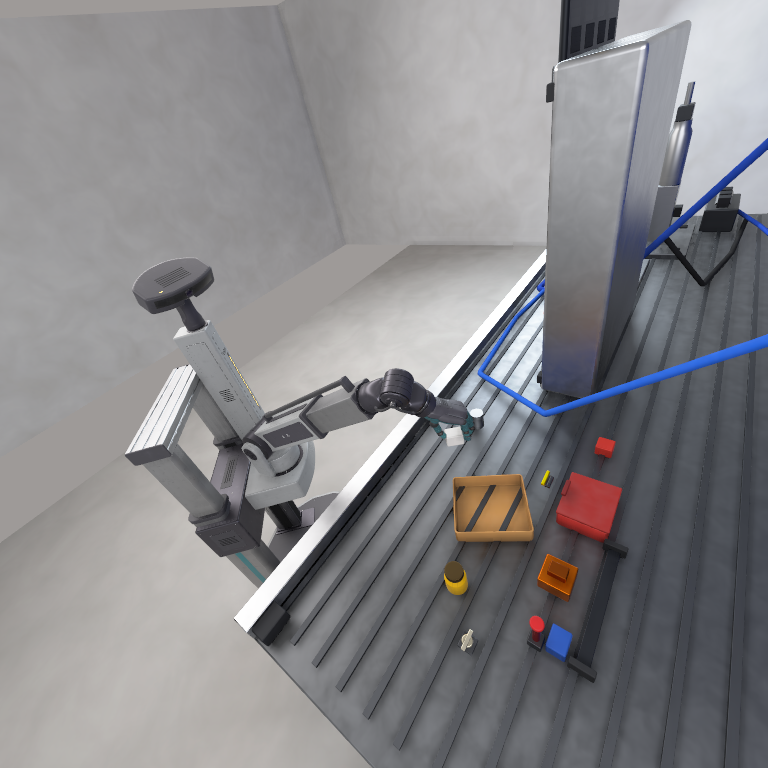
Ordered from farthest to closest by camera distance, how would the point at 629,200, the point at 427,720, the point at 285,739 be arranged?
the point at 285,739, the point at 629,200, the point at 427,720

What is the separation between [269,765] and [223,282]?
474.4 cm

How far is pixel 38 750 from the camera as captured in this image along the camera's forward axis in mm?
1585

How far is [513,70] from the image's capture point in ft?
11.849

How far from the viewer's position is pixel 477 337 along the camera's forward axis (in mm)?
1656

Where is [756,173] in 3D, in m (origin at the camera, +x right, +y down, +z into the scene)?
(3.135, -1.772, 3.087)

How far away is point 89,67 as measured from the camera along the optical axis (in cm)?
339.7

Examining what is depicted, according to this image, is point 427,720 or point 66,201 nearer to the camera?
point 427,720

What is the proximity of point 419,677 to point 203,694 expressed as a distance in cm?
139.4

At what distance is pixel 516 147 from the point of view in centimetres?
399.5

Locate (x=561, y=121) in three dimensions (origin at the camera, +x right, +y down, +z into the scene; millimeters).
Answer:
(414, -613, 856)

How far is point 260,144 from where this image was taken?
15.778ft

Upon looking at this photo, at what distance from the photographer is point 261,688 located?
157.5 cm

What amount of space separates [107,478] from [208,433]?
816 millimetres

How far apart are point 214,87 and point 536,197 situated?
3920 millimetres

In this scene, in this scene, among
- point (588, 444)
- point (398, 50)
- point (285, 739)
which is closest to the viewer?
point (588, 444)

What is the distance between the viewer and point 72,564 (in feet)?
7.631

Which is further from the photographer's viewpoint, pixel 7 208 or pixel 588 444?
pixel 7 208

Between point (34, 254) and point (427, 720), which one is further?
point (34, 254)

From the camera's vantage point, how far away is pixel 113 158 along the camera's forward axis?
367.8 centimetres

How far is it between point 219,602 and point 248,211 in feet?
15.233

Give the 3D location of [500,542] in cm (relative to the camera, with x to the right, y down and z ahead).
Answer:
(31.0, 42.1, 97.5)

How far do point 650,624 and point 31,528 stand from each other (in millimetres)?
3693
